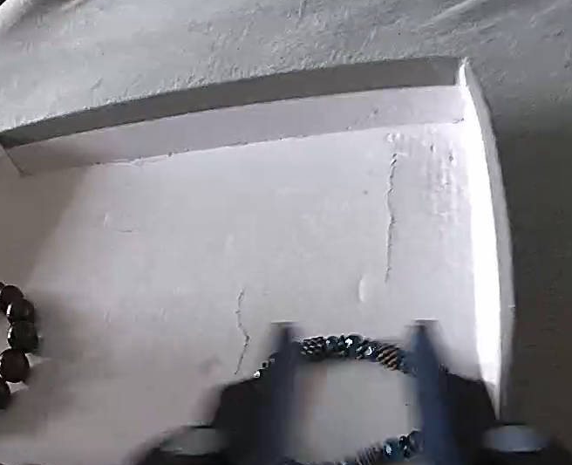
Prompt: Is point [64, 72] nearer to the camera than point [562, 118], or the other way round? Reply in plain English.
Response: Of point [562, 118] and point [64, 72], the one in front from the camera's view is point [562, 118].

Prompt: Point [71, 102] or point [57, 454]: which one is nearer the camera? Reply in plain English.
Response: Looking at point [71, 102] and point [57, 454], what sits nearer the lens is point [57, 454].

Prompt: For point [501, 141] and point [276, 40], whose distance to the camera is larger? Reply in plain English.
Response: Of point [501, 141] and point [276, 40], the one sitting further away is point [276, 40].

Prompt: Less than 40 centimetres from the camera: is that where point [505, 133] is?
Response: yep

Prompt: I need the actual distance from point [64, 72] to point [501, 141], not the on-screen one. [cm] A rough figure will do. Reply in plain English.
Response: From point [64, 72] to point [501, 141] it is 38 centimetres.

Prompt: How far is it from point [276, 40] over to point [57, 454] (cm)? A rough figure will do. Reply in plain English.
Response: Point [57, 454] lies at a distance from point [276, 40] of about 29 centimetres.

